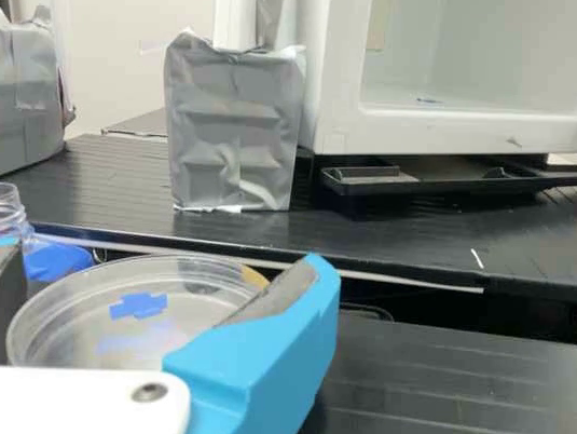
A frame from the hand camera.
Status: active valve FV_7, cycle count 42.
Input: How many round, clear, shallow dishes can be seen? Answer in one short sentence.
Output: There is one round, clear, shallow dish.
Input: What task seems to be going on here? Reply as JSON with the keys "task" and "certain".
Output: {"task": "unclear, possibly handling items on a lab bench", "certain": false}
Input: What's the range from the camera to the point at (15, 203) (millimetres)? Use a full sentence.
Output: In camera coordinates, the point at (15, 203) has a depth of 276 mm.
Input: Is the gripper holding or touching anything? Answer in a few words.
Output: Nothing clearly visible.
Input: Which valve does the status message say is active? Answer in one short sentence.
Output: The active valve is FV_7.
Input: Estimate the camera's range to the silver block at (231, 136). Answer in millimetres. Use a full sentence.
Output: The picture puts the silver block at (231, 136) at a depth of 336 mm.
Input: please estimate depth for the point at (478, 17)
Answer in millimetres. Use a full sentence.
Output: Judging by eye, the point at (478, 17) is 589 mm from the camera.
